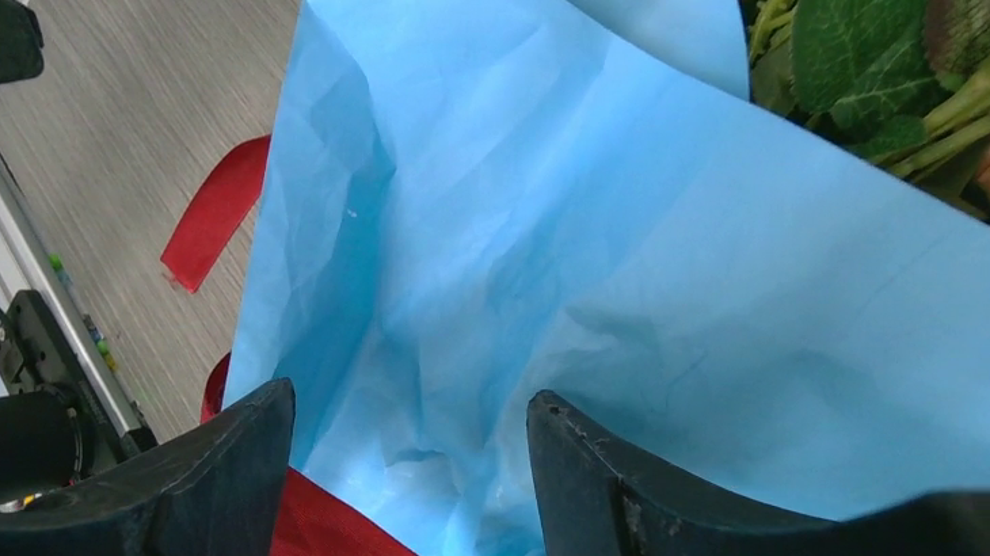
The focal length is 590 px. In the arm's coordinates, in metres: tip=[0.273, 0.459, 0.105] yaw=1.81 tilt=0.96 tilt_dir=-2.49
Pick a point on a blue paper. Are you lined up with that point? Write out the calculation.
Blue paper: pixel (553, 224)
Where the gripper would land, going straight down: (447, 384)
Offset right in the image ≈ 0.033 m
Offset up in the image ≈ 0.042 m
Image right, in the arm's axes = (cos(yaw), sin(yaw)) = (cos(1.81), sin(1.81)) = (-0.237, 0.972)
Image up, in the arm's axes = (-sin(yaw), cos(yaw)) = (-0.972, -0.237)
Move = offset right × image right + offset up × image up = 0.033 × (-0.237, 0.972) + 0.042 × (-0.972, -0.237) = (-0.049, 0.022) m
Target = tip + move = (0.273, 0.459) + (-0.049, 0.022) = (0.224, 0.481) m
Length of the move = √((-0.049)² + 0.022²) = 0.054 m
Lined up (within 0.02 m)? 0.054 ≥ 0.02, so no
